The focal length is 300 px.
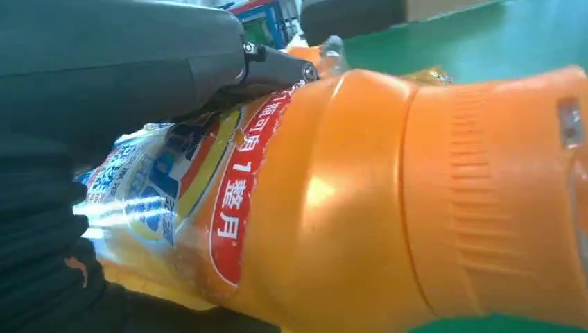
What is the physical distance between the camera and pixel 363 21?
65.2 cm

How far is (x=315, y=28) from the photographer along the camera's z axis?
684 mm

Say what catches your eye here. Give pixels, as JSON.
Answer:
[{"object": "bottle", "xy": [360, 208]}]
